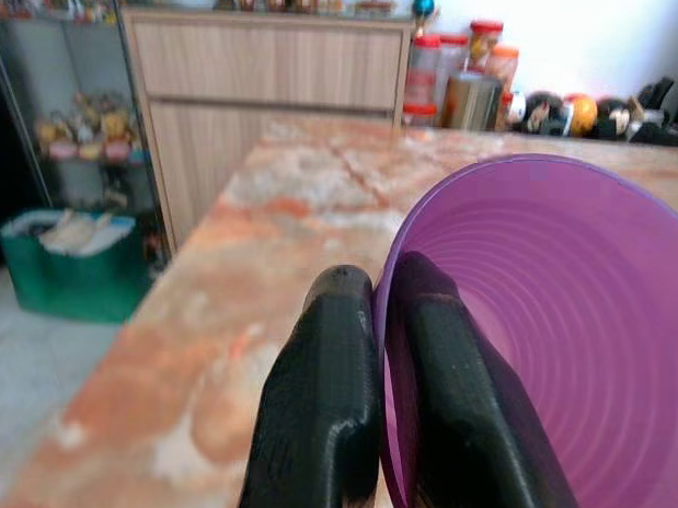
- Depth of the spot at (214, 89) from the viewer? (Unit: mm) No need to be exact.
- 945 millimeters
- Camera-wise, the spot at (267, 93) or the spot at (559, 228), which is closer?
- the spot at (559, 228)
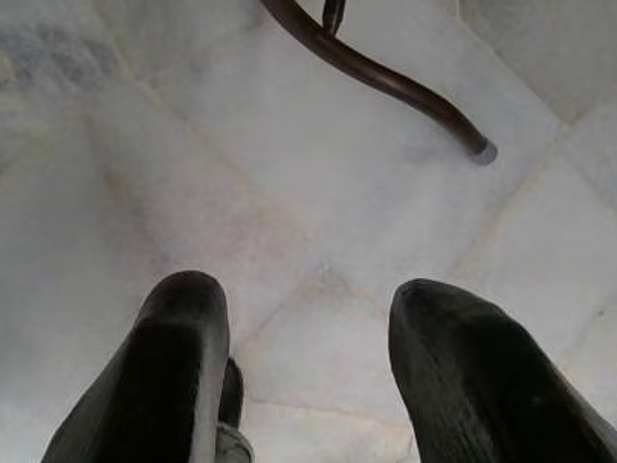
- Depth of the spot at (222, 129) from the viewer? (Unit: mm) No need to be exact.
- 661 millimeters
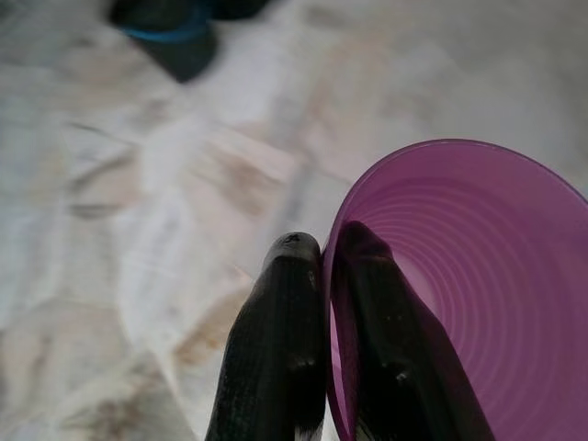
- Depth of the spot at (514, 114) from the viewer? (Unit: mm) No need to be exact.
- 859 millimeters
